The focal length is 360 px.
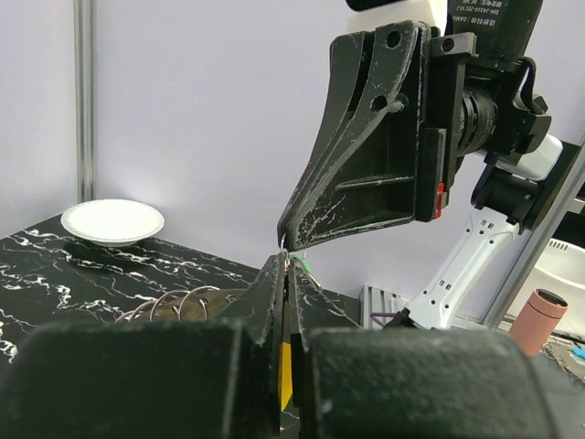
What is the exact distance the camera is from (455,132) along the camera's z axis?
0.629 feet

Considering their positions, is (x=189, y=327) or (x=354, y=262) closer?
(x=189, y=327)

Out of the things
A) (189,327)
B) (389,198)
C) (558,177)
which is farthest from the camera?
(558,177)

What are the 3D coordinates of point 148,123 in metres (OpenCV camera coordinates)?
(-0.332, -0.228, 0.810)

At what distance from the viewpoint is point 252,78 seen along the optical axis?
0.729 m

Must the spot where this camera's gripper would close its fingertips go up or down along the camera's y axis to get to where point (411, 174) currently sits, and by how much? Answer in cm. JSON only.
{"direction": "up", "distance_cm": 4.5}

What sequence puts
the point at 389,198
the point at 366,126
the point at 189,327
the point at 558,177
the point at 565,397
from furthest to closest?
the point at 565,397, the point at 558,177, the point at 389,198, the point at 366,126, the point at 189,327

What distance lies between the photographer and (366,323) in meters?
0.731

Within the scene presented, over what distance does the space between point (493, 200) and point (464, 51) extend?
386 mm

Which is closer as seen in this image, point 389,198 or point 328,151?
point 328,151

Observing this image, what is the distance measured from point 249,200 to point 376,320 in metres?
0.386

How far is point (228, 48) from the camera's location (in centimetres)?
71.6

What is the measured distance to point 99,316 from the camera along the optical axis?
0.582 m

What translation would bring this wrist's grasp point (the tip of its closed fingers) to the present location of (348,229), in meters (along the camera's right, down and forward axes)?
(0.030, -0.016, 0.033)

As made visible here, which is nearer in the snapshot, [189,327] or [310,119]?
[189,327]

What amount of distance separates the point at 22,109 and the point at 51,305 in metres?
0.388

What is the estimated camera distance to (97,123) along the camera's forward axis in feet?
2.731

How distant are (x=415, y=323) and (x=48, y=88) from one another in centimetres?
82.0

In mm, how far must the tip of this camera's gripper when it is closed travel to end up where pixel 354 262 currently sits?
717

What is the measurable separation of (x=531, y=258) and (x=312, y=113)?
55.4 centimetres

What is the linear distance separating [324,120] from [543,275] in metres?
0.807

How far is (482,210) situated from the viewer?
50.3cm

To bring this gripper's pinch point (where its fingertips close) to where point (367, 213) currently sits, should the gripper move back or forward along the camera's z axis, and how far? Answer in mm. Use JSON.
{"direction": "forward", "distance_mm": 44}

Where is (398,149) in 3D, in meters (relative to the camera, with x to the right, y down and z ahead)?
(0.056, -0.040, 0.193)

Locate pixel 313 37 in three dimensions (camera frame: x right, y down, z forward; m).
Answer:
(0.039, -0.355, 0.678)

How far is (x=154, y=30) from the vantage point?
729 millimetres

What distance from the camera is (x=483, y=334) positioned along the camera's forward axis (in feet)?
0.116
